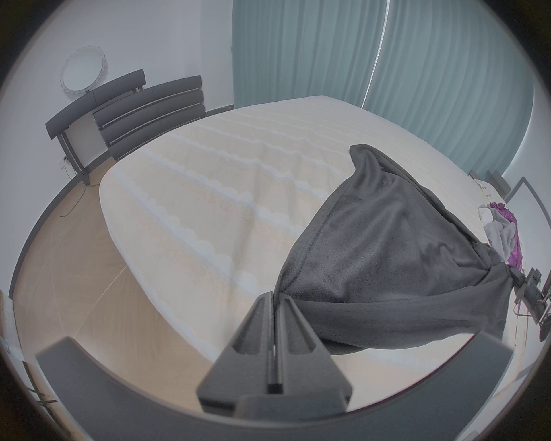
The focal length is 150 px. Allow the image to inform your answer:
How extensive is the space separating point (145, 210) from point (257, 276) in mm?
176

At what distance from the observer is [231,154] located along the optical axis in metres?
0.250

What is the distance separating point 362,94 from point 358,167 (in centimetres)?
144.3

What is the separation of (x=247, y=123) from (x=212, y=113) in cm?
184.1

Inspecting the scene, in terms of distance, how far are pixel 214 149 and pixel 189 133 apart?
0.413 feet

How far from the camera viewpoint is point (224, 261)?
0.138 metres

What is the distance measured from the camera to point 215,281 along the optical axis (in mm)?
126

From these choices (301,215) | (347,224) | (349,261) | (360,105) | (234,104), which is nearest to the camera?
(349,261)

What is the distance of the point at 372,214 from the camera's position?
0.166m

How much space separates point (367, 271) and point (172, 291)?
0.186 m

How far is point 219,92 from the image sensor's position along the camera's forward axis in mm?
1480

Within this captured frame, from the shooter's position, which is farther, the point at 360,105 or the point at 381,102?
the point at 360,105

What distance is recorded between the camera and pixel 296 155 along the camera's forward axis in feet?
0.868

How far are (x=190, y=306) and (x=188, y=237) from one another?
72 millimetres

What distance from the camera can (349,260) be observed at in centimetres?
13.0

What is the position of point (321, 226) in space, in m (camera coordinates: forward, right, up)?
(0.156, 0.050, -0.007)

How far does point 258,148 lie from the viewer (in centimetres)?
27.0

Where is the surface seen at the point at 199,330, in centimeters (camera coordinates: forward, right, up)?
(10.2, -6.5, -9.5)

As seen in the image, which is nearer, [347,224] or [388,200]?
[347,224]

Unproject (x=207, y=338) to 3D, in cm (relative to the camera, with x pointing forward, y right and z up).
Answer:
(9.9, -5.7, -10.0)

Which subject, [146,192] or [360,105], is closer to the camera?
[146,192]

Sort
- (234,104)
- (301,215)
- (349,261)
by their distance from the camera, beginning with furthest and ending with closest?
(234,104), (301,215), (349,261)

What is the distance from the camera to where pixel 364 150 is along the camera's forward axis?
0.283 meters
